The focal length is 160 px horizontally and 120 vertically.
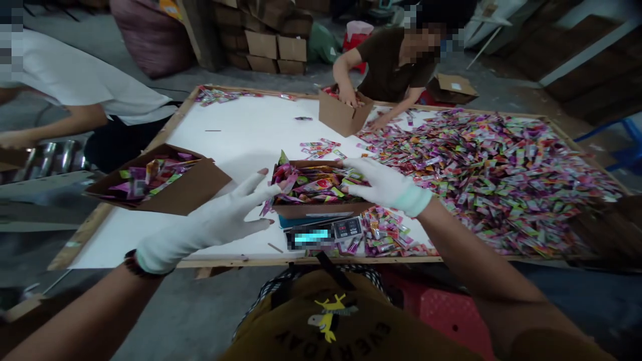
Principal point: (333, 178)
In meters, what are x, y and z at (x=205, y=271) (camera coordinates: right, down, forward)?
(-0.423, 0.409, 0.528)

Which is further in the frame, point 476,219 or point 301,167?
point 476,219

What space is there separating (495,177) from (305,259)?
3.175ft

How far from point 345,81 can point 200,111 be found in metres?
0.804

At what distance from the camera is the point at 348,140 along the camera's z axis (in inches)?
35.19

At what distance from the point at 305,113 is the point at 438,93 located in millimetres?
1223

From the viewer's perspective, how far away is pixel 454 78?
4.325ft

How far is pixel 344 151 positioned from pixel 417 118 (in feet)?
2.157

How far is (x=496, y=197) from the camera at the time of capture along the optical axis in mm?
722

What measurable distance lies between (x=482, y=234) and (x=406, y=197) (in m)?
0.773

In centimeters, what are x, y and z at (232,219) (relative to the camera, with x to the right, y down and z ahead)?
(-13.2, 7.1, 20.9)

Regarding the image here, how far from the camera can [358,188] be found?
10.39 inches

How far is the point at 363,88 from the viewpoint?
105.4cm

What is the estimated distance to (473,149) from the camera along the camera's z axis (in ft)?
2.364

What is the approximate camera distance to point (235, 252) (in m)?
0.576

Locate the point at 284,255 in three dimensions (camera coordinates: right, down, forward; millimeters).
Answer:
(-167, 356, 556)

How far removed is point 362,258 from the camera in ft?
1.836

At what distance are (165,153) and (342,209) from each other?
59.5 cm

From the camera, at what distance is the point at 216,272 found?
549 mm
